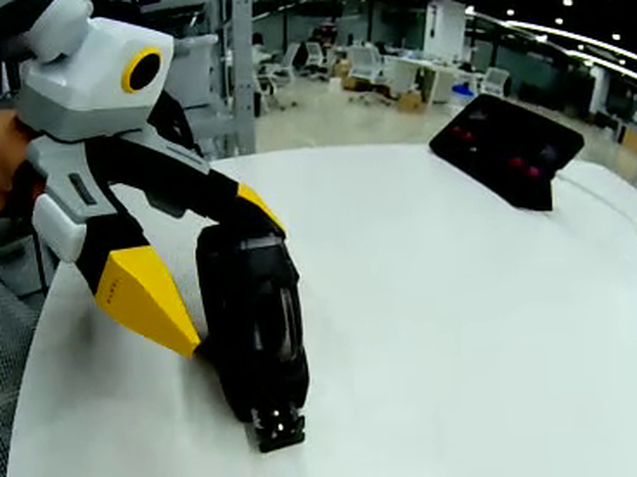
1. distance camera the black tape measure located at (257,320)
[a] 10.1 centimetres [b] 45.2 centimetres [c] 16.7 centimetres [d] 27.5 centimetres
c
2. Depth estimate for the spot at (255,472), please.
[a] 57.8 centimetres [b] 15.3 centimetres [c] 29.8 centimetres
b
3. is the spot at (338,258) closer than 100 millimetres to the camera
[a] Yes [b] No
b
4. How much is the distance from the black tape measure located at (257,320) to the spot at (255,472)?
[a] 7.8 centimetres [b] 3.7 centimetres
a
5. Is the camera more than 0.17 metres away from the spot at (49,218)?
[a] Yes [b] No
b
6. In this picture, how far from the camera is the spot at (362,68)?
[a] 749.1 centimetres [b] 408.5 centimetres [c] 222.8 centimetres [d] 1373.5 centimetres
b
